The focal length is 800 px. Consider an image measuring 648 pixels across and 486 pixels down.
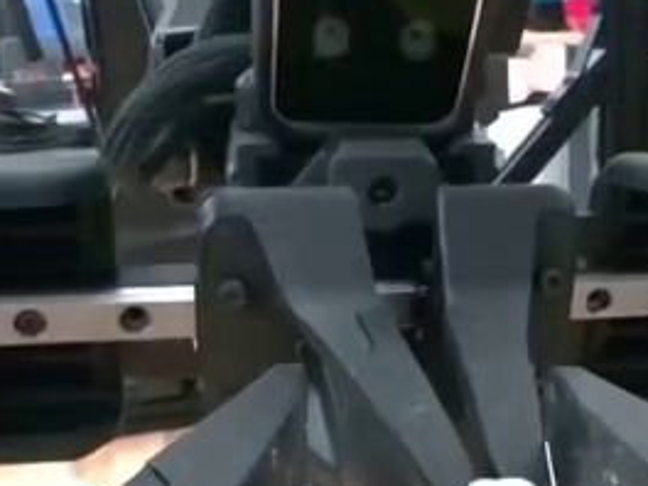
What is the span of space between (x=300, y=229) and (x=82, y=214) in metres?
0.047

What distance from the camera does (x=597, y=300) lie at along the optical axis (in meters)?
0.180

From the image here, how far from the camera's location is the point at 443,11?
0.549 feet

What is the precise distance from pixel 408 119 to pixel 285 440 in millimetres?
114

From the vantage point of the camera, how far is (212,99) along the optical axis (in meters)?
0.258

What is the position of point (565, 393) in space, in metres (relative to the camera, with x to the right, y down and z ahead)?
(0.030, 0.019, 0.096)

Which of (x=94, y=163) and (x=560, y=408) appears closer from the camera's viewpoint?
(x=560, y=408)

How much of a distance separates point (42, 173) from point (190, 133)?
0.120 m

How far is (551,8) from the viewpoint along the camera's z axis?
8.674ft

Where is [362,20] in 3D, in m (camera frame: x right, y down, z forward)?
(0.008, -0.046, 0.167)

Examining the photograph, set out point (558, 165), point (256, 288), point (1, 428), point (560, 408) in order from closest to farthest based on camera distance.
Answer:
point (560, 408) < point (256, 288) < point (1, 428) < point (558, 165)

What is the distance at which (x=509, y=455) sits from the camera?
0.109 metres

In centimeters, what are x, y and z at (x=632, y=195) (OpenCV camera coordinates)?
(7.0, -1.1, 17.8)

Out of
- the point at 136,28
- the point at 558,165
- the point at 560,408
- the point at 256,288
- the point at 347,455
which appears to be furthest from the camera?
the point at 558,165

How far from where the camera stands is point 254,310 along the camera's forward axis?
14.9 cm

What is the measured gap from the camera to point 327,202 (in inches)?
5.80

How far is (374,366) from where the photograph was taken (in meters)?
0.123

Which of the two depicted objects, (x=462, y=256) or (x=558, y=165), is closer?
(x=462, y=256)

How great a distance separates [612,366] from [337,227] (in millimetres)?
89

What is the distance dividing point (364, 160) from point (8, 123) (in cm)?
92.3

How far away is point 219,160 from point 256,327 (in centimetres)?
14.1

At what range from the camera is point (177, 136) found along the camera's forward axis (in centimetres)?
27.1

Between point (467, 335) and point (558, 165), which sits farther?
point (558, 165)
